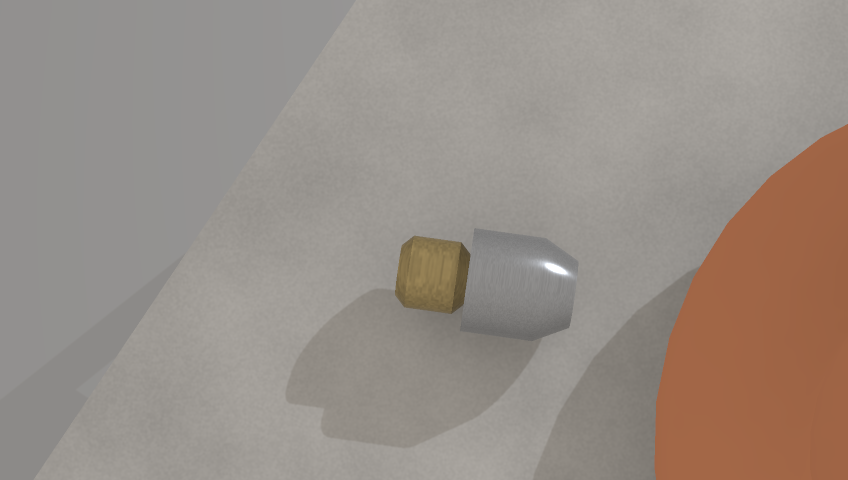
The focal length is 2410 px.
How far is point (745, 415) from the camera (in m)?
0.480
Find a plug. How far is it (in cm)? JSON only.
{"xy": [491, 283], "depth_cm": 47.5}
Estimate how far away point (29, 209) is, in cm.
79.1
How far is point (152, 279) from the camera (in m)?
0.787
